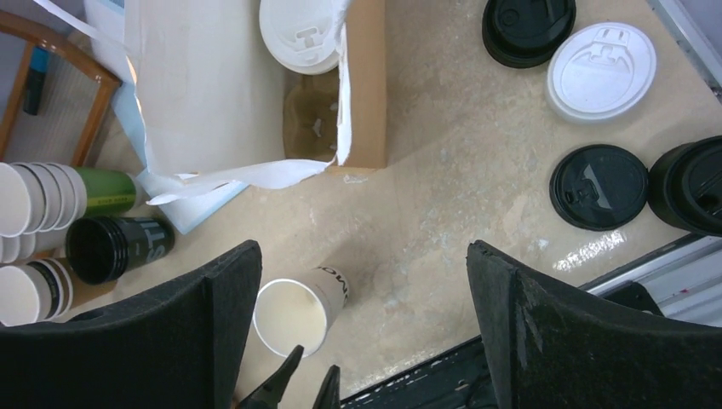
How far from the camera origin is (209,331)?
10.0 centimetres

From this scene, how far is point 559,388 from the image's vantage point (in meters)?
0.08

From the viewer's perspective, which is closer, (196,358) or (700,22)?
(196,358)

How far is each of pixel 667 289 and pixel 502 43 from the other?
30.6 cm

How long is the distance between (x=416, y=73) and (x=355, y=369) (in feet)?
1.28

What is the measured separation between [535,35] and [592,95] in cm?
8.0

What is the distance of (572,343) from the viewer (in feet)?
0.24

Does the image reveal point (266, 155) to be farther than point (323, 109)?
No

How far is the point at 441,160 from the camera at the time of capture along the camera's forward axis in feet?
1.44

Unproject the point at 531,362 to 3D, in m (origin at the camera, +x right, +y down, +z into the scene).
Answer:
(0.041, 0.038, 0.092)

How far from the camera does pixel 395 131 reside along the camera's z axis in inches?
17.77

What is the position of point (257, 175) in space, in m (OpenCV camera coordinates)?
(-0.070, -0.023, 0.234)

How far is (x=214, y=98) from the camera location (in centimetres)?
28.1

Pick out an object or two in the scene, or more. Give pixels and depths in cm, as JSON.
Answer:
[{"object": "all-black cup", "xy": [106, 249], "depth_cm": 50.3}, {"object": "bag", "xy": [365, 95], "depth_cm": 34.2}]

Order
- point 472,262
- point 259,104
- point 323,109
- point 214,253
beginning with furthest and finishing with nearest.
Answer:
point 214,253 > point 323,109 > point 259,104 > point 472,262

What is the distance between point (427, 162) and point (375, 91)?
11.0 centimetres

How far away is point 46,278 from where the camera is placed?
49.0 cm

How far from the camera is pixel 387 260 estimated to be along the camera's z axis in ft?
1.54
